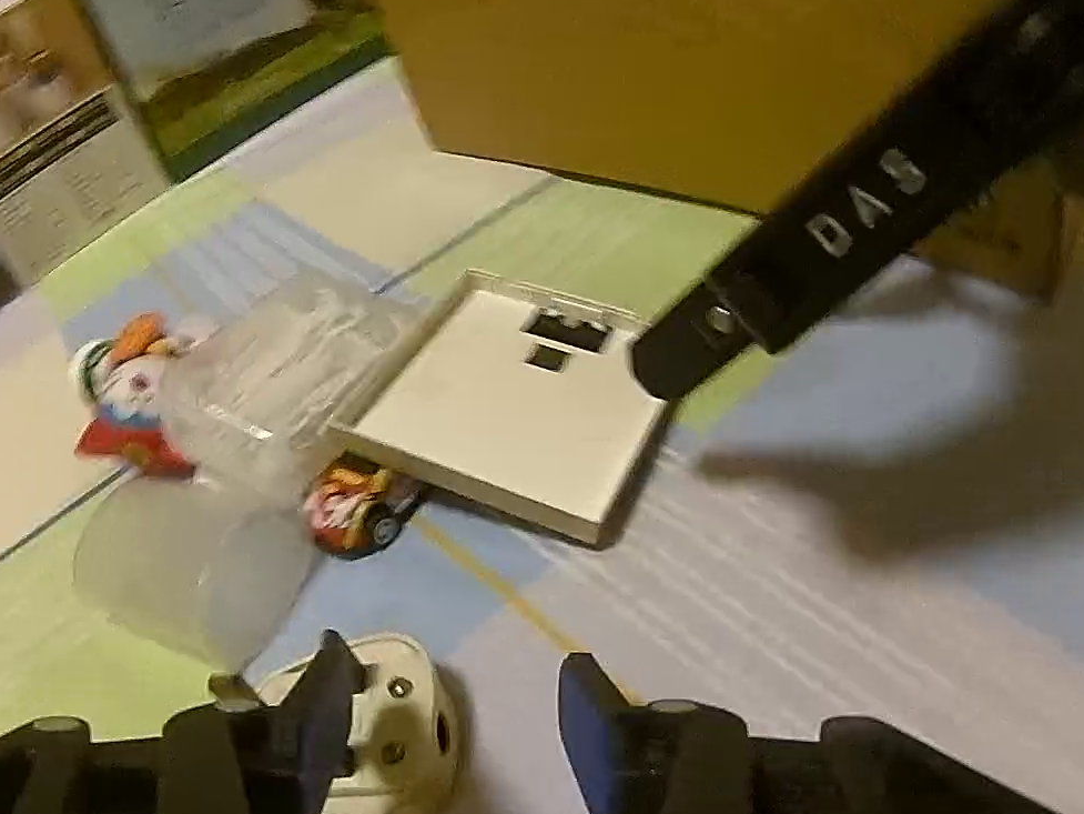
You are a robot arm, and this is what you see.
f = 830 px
The real width of the toy car at (361, 503) is roughly 2.9 cm.
Along the camera's viewing axis, the toy car at (361, 503) is 23.6 cm out.
